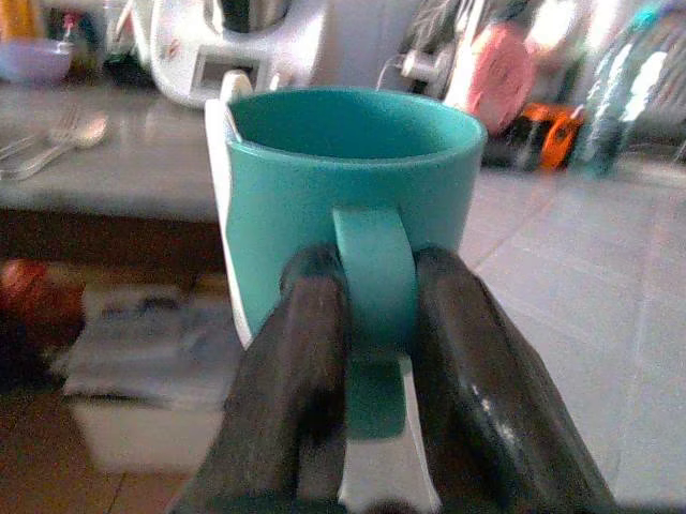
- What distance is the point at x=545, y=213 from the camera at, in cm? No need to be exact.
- 52 centimetres from the camera.
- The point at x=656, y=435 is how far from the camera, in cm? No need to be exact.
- Approximately 21 centimetres.
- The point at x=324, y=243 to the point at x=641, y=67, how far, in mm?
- Straight line: 767 millimetres.
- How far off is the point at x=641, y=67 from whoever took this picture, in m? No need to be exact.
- Roughly 0.65 metres from the viewpoint.
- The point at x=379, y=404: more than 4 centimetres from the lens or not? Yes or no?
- Yes.
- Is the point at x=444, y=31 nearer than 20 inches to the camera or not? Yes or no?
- No.
